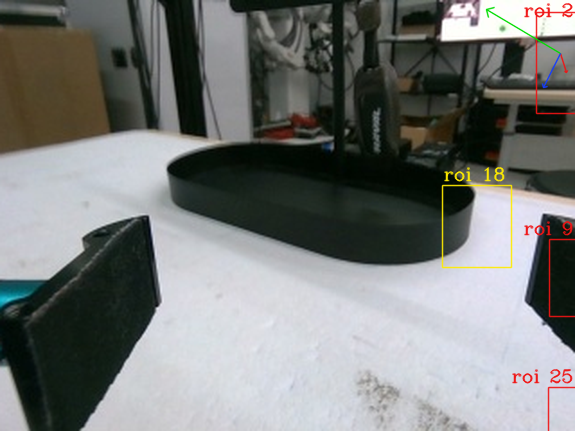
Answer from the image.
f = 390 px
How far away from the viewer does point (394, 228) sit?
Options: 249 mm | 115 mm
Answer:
249 mm
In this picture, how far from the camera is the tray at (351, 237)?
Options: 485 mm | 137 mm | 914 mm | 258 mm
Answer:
258 mm
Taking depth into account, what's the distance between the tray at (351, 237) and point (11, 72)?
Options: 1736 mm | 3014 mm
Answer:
1736 mm
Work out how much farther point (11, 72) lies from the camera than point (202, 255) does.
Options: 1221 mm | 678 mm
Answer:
1221 mm
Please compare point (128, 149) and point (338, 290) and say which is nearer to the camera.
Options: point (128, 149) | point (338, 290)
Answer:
point (338, 290)
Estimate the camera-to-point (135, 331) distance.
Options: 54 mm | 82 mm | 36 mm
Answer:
82 mm
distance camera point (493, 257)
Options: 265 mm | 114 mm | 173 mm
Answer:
265 mm
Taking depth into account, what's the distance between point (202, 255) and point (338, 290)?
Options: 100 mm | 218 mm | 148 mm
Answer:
100 mm
